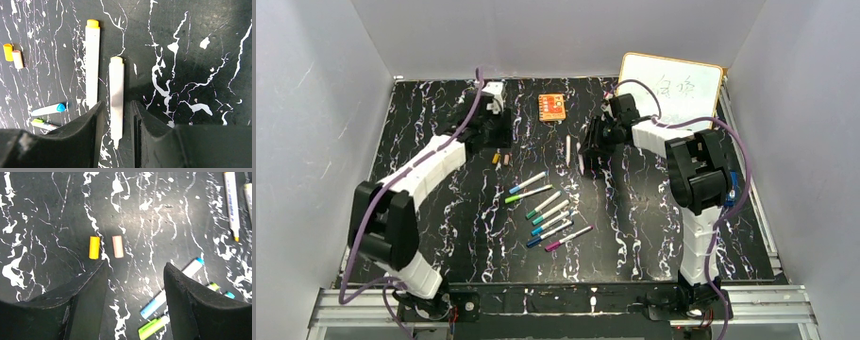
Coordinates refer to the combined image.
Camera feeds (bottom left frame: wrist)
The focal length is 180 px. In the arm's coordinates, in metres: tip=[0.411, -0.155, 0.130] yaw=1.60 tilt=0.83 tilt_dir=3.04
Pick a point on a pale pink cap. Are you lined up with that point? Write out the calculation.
Pale pink cap: at (117, 246)
Going straight down, the gripper lands at: (124, 250)
Offset right in the image ≈ -0.011 m
Offset up in the image ≈ 0.006 m
Image right, in the arm's axes = (cos(yaw), sin(yaw)) = (cos(1.60), sin(1.60)) = (-0.029, 1.000)
Image up, in the arm's axes = (-sin(yaw), cos(yaw)) = (-1.000, -0.029)
Move = offset right · image right + offset up · image up = -0.011 · (-0.029, 1.000) + 0.006 · (-1.000, -0.029) = (-0.006, -0.011) m
Goal = tip + move = (0.411, -0.155) + (-0.006, -0.011) = (0.405, -0.166) m
Length of the move = √((-0.006)² + (-0.011)²) = 0.013 m
Lined up (within 0.02 m)? 0.013 < 0.02, so yes
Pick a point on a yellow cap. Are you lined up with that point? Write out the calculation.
Yellow cap: at (94, 247)
Going straight down, the gripper lands at: (124, 250)
Offset right in the image ≈ -0.042 m
Offset up in the image ≈ 0.006 m
Image right, in the arm's axes = (cos(yaw), sin(yaw)) = (cos(1.60), sin(1.60)) = (-0.029, 1.000)
Image up, in the arm's axes = (-sin(yaw), cos(yaw)) = (-1.000, -0.029)
Move = offset right · image right + offset up · image up = -0.042 · (-0.029, 1.000) + 0.006 · (-1.000, -0.029) = (-0.005, -0.042) m
Goal = tip + move = (0.411, -0.155) + (-0.005, -0.042) = (0.406, -0.197) m
Length of the move = √((-0.005)² + (-0.042)²) = 0.042 m
Lined up (within 0.02 m)? 0.042 ≥ 0.02, so no
